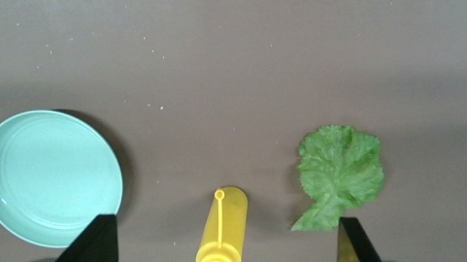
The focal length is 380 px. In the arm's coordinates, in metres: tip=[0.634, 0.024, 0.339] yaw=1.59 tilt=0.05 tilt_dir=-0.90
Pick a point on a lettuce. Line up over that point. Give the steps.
Lettuce: at (341, 169)
Spot straight below the gripper: (255, 96)
Error right in the image ≈ 0.114 m
Error up in the image ≈ -0.097 m
Image right, in the arm's axes = (cos(yaw), sin(yaw)) = (cos(1.59), sin(1.59)) = (-0.019, 1.000)
Image up, in the arm's axes = (-sin(yaw), cos(yaw)) = (-1.000, -0.019)
Move = error right × image right + error up × image up = 0.114 × (-0.019, 1.000) + (-0.097) × (-1.000, -0.019) = (0.095, 0.116) m
New position = tip + move = (0.634, 0.024) + (0.095, 0.116) = (0.729, 0.140) m
Length of the move = √(0.095² + 0.116²) = 0.150 m
Lined up already (within 0.02 m)? 0.150 ≥ 0.02, so no
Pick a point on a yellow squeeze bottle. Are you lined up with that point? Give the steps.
Yellow squeeze bottle: at (219, 254)
Spot straight below the gripper: (255, 96)
Error right in the image ≈ -0.033 m
Error up in the image ≈ -0.139 m
Image right, in the arm's axes = (cos(yaw), sin(yaw)) = (cos(1.59), sin(1.59)) = (-0.019, 1.000)
Image up, in the arm's axes = (-sin(yaw), cos(yaw)) = (-1.000, -0.019)
Move = error right × image right + error up × image up = -0.033 × (-0.019, 1.000) + (-0.139) × (-1.000, -0.019) = (0.140, -0.030) m
New position = tip + move = (0.634, 0.024) + (0.140, -0.030) = (0.774, -0.006) m
Length of the move = √(0.140² + (-0.030)²) = 0.143 m
Lined up (within 0.02 m)? 0.143 ≥ 0.02, so no
